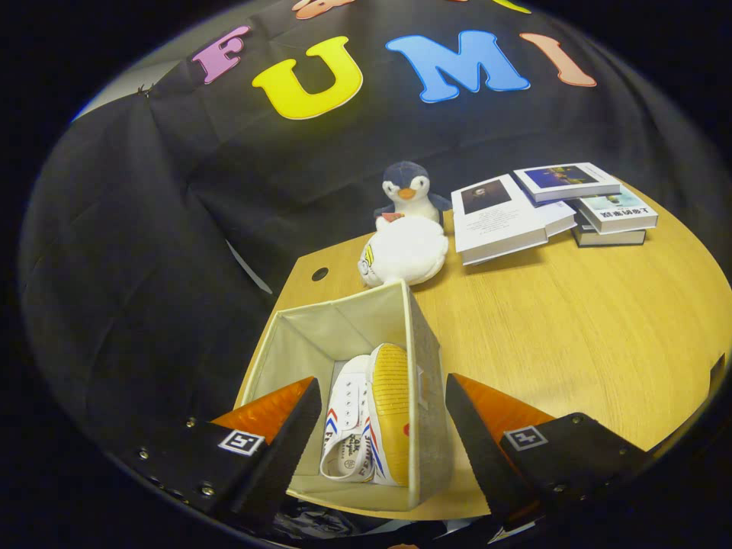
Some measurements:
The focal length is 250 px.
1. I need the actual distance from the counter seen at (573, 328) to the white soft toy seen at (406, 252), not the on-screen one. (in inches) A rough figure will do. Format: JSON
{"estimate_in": 13}
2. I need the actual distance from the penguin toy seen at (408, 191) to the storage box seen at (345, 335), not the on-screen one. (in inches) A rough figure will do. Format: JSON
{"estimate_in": 14}
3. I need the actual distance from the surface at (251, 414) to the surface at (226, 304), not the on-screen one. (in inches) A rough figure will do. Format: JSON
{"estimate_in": 36}
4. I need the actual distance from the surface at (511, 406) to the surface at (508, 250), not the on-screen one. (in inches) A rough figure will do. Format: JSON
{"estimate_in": 14}
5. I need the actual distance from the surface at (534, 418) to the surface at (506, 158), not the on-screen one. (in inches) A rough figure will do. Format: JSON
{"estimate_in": 31}
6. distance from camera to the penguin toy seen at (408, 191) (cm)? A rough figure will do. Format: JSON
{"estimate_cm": 50}
